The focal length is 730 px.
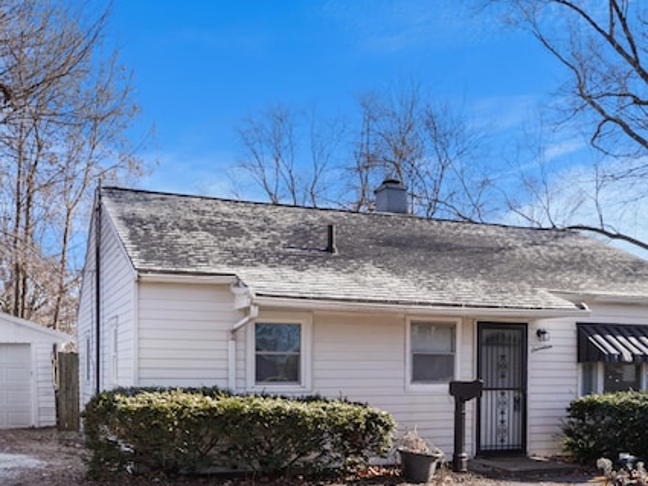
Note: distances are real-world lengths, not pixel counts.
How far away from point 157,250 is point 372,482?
163 inches

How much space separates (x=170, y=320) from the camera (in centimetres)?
954

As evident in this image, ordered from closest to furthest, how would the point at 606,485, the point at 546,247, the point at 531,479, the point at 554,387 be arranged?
the point at 606,485 → the point at 531,479 → the point at 554,387 → the point at 546,247

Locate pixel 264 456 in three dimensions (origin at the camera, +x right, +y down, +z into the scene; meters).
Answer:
(-0.71, 2.53, 8.69)

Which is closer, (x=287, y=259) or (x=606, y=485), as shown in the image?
(x=606, y=485)

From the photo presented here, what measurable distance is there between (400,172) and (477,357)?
15.3 meters

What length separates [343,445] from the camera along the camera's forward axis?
904 centimetres

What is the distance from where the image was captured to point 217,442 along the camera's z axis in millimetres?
8473

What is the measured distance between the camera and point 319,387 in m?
10.3

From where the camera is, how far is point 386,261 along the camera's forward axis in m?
12.0

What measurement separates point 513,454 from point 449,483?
277 cm

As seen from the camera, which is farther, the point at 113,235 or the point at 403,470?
the point at 113,235

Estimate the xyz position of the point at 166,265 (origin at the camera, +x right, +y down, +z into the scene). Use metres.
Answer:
(-2.08, 0.30, 9.55)

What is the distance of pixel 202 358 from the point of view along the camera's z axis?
381 inches

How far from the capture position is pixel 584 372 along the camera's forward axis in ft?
40.5

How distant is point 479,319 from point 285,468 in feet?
13.3

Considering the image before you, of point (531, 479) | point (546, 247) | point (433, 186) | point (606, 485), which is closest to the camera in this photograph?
point (606, 485)

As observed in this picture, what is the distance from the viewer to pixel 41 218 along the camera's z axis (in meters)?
21.6

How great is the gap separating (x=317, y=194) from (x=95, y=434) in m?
18.9

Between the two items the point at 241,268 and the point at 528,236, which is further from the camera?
the point at 528,236

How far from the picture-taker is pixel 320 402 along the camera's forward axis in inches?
365

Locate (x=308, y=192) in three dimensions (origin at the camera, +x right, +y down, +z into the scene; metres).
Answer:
(-0.57, -1.83, 26.67)

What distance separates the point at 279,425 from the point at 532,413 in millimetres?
4984
